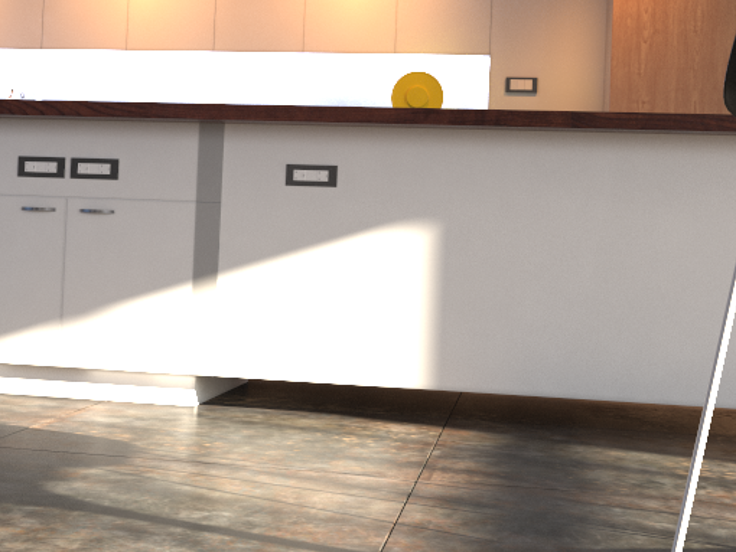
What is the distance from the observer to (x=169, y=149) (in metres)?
4.04

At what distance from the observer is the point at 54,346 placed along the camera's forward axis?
4.11 m

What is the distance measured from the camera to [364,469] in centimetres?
313

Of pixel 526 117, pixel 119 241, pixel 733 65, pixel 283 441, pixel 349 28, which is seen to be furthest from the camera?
pixel 349 28

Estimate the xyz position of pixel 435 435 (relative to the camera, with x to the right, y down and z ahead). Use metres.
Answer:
(0.19, 0.46, 3.73)

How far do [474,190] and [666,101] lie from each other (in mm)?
2294

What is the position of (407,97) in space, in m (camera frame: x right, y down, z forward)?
(0.20, -0.89, 6.37)

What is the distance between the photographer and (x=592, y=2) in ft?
21.3

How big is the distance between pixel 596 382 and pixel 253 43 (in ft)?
11.4

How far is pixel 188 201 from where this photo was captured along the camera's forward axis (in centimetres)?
404

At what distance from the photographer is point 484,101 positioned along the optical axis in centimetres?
680

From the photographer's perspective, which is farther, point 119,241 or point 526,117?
point 119,241

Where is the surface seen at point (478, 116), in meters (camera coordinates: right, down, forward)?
(0.33, -0.48, 3.80)

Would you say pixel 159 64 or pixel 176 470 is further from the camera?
pixel 159 64

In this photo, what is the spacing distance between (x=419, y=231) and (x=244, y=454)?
3.38 feet

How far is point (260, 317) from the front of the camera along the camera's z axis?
402 cm

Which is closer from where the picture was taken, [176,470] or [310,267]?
[176,470]

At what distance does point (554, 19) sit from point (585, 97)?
43 centimetres

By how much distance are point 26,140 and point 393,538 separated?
225 centimetres

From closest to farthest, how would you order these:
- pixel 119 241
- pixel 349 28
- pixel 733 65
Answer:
pixel 733 65 < pixel 119 241 < pixel 349 28

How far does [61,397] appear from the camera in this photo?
4.17 m

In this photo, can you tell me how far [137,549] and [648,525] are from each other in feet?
3.48

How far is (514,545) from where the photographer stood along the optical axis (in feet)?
7.92
